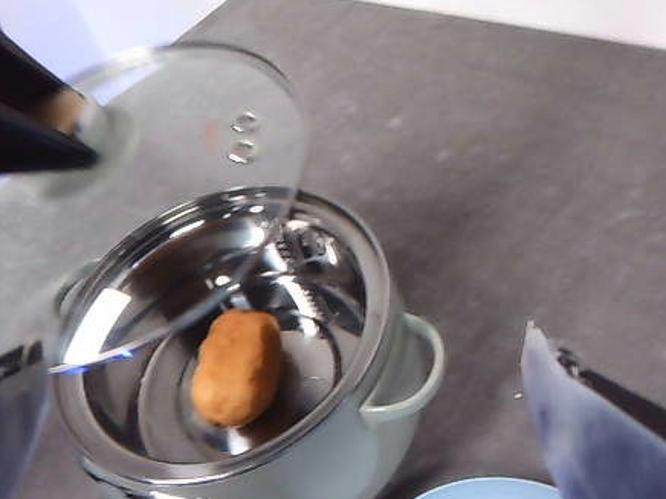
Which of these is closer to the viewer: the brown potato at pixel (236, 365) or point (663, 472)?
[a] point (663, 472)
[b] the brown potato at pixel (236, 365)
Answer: a
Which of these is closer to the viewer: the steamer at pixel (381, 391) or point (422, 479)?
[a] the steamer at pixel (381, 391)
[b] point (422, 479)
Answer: a
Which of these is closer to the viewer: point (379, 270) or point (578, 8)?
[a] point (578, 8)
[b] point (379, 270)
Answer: b
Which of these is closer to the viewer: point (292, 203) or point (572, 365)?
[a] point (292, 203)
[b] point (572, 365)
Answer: b
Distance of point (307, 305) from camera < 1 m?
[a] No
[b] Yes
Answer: b
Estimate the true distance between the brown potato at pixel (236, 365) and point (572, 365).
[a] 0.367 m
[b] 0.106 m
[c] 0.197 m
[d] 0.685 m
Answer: a
